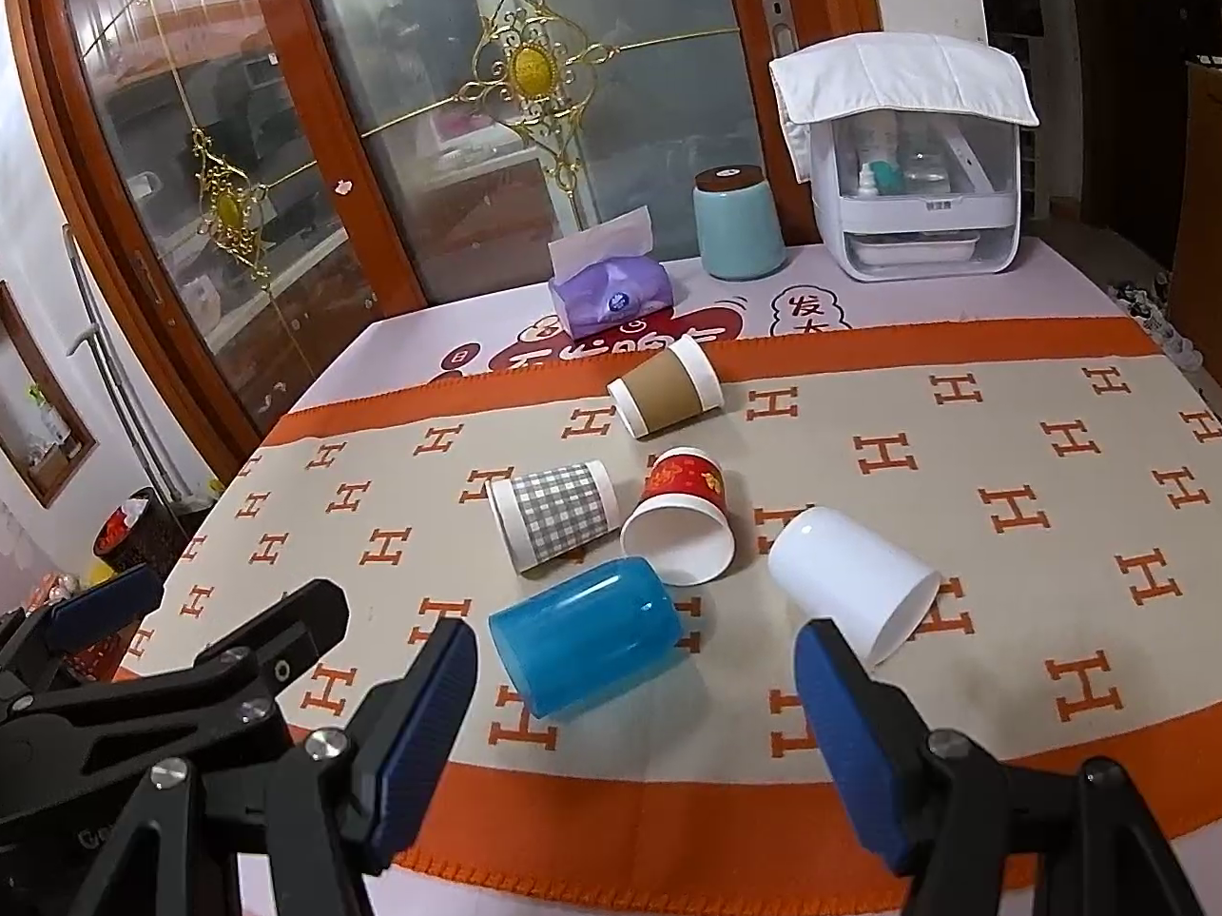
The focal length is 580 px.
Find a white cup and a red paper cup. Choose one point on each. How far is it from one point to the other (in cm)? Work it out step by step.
White cup: at (831, 564), depth ≈ 31.0 cm
Red paper cup: at (678, 530), depth ≈ 37.7 cm
Difference in the image plane ≈ 8.3 cm
Depth difference = 37.7 - 31.0 = 6.7 cm
Straight-line distance = √(difference in the image plane² + depth difference²) = √(8.3² + 6.7²) = 10.7 cm
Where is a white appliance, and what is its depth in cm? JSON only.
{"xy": [900, 130], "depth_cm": 52.4}
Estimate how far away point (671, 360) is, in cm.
48.4
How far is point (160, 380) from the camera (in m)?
1.073
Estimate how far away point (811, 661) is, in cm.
10.8
